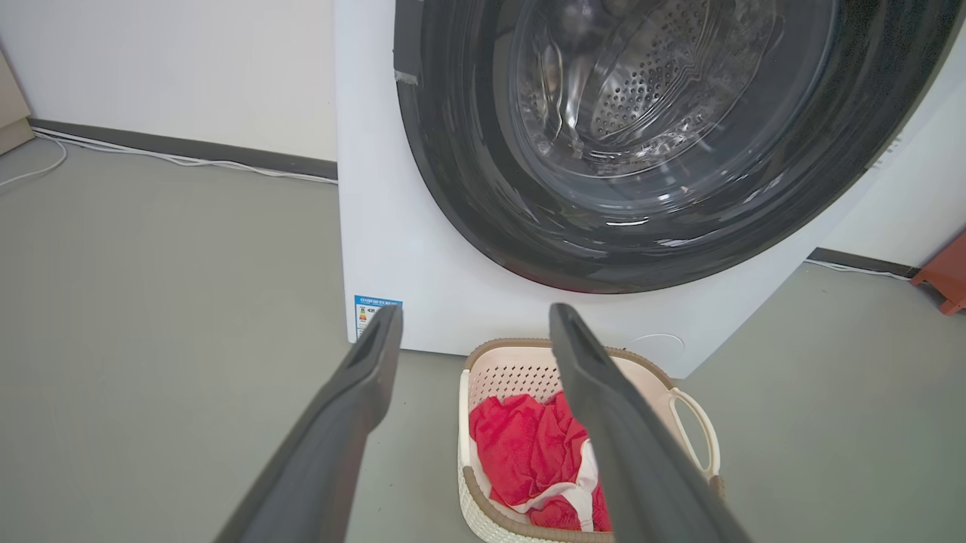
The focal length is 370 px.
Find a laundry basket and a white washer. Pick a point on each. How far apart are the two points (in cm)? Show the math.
Laundry basket: at (511, 364), depth ≈ 53.9 cm
White washer: at (417, 265), depth ≈ 49.0 cm
Gap in the image plane ≈ 19.6 cm
Depth gap = 53.9 − 49.0 = 4.9 cm
Straight-line distance = √(gap in the image plane² + depth gap²) = √(19.6² + 4.9²) = 20.2 cm
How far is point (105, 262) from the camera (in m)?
0.652
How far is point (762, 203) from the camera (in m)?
0.416
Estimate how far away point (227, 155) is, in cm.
89.4
